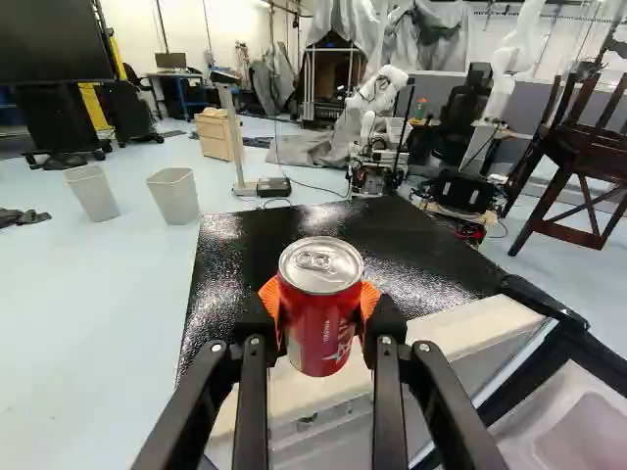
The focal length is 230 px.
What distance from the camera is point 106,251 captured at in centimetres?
158.3

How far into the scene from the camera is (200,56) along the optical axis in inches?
238.83

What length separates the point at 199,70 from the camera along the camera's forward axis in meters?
5.780

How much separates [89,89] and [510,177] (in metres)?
5.681

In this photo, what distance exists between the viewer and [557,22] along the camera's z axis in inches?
196.21

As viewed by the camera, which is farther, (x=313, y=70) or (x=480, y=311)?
(x=313, y=70)

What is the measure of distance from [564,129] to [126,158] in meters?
4.714

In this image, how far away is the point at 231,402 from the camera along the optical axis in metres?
0.211

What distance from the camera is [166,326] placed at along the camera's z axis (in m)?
1.138

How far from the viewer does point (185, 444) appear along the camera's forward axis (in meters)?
0.086

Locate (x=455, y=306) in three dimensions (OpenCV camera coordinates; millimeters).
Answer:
(172, 82, 305)

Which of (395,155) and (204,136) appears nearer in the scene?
(395,155)

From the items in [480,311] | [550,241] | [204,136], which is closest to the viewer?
[480,311]

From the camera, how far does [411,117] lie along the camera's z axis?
3.029 metres

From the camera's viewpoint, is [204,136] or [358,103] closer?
[358,103]

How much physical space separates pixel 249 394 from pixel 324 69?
586.4 centimetres

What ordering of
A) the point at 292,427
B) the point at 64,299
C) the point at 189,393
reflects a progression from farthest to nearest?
1. the point at 64,299
2. the point at 292,427
3. the point at 189,393

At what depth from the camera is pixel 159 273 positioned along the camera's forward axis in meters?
1.438

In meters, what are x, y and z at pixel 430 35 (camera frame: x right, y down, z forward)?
(1.489, -2.891, 3.197)

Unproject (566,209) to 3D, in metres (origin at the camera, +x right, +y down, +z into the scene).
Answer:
(2.537, -0.366, 2.393)

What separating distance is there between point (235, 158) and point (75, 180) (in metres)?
1.185

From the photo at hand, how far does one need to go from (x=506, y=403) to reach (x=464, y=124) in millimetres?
2387

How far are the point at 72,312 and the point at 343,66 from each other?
531.1 centimetres
